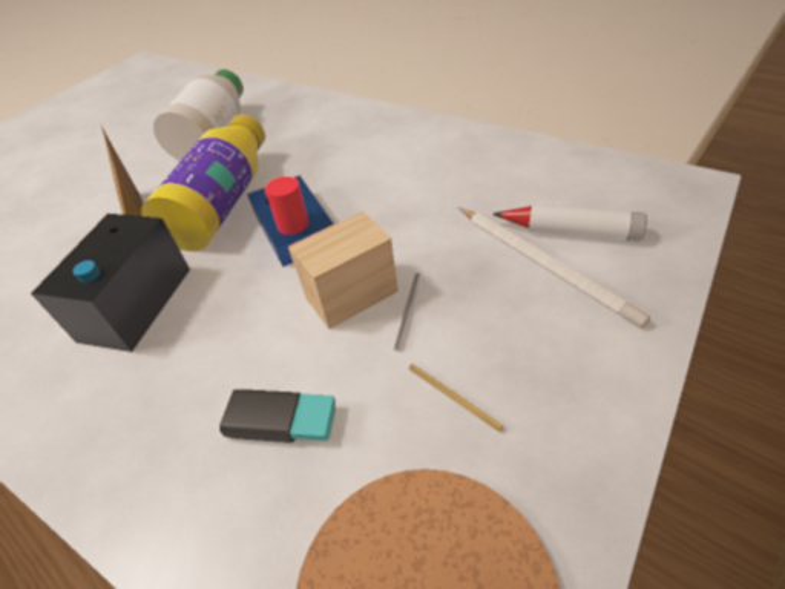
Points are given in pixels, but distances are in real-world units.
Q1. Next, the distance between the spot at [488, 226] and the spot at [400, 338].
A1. Roughly 4 inches

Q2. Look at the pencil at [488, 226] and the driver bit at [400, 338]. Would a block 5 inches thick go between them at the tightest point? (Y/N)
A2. N

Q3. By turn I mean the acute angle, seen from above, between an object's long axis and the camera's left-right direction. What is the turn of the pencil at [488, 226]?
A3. Roughly 51 degrees

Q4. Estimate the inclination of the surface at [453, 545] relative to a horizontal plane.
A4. Roughly 0 degrees

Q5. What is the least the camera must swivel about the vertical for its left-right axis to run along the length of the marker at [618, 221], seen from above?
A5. Roughly 15 degrees

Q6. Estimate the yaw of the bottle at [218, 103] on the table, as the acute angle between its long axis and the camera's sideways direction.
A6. Roughly 79 degrees

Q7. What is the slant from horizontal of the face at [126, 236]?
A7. Roughly 1 degree

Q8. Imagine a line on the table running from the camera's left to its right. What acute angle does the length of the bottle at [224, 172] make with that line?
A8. Roughly 77 degrees

